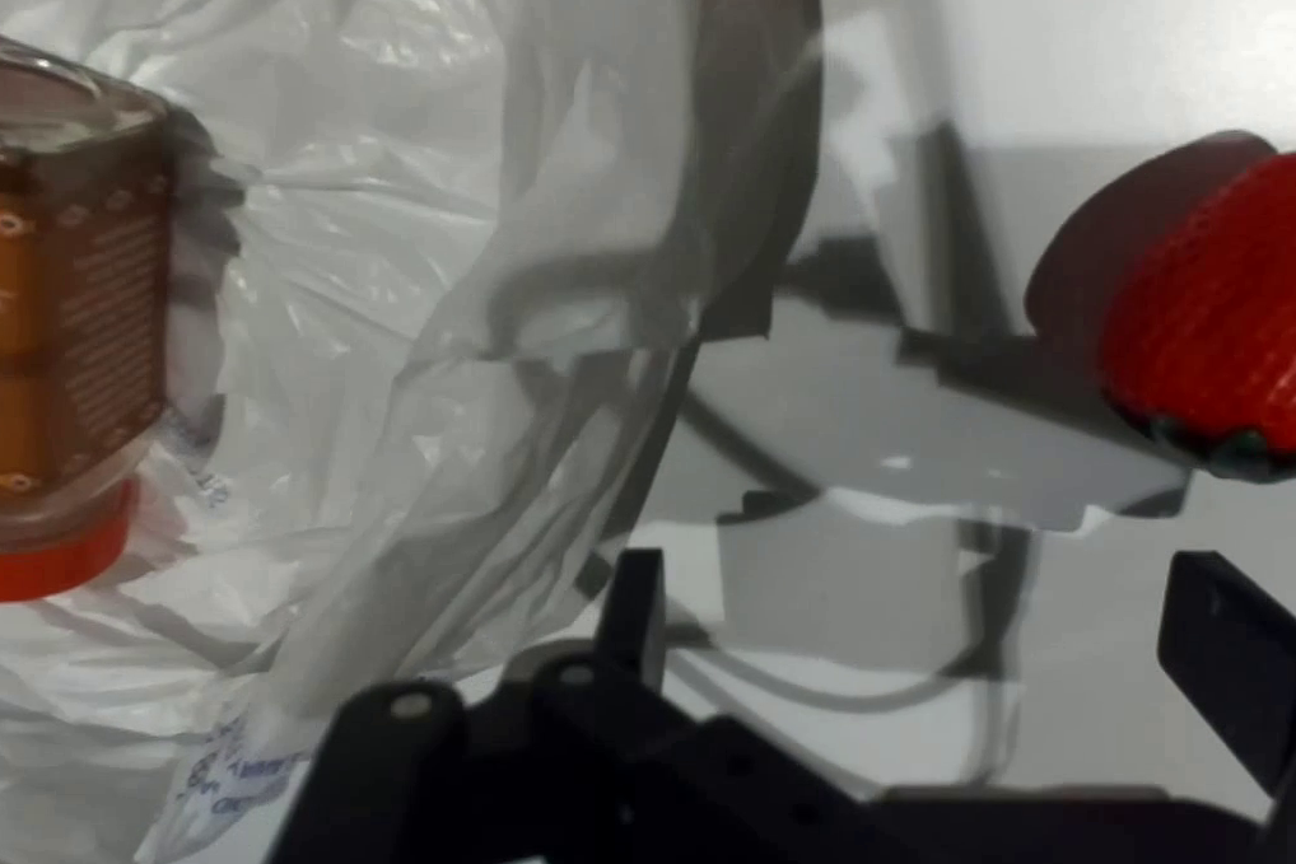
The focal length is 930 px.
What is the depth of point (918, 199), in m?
0.172
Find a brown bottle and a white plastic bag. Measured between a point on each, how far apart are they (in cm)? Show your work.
Brown bottle: at (43, 295), depth ≈ 16.5 cm
White plastic bag: at (584, 180), depth ≈ 13.6 cm
Gap across the image ≈ 10.1 cm
Depth gap = 16.5 − 13.6 = 2.9 cm
Total distance = √(gap across the image² + depth gap²) = √(10.1² + 2.9²) = 10.5 cm
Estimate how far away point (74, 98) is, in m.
0.173
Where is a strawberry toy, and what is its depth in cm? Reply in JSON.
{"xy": [1280, 308], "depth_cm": 13.5}
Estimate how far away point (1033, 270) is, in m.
0.175
